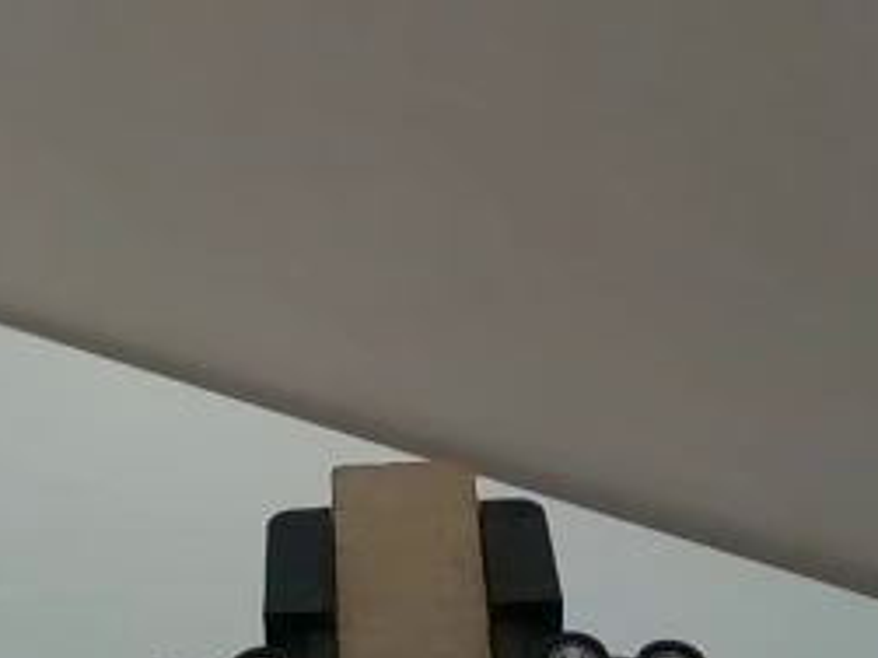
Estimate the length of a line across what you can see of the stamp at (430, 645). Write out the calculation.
Physical span ≈ 1.7 cm
Endpoints: (338, 651), (491, 642)
Apparent span = √((491 - 338)² + (651 - 642)²) = 153 px
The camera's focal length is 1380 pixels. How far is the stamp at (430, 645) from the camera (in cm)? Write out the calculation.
Distance from the camera = focal length × physical span / apparent span = 1380 × 1.7 / 153 = 15.3 cm
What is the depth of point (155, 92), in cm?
46.0
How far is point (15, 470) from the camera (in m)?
0.44
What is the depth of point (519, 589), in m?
0.15
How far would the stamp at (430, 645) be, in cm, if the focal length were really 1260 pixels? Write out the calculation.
Distance from the camera = focal length × physical span / apparent span = 1260 × 1.7 / 153 = 14.0 cm
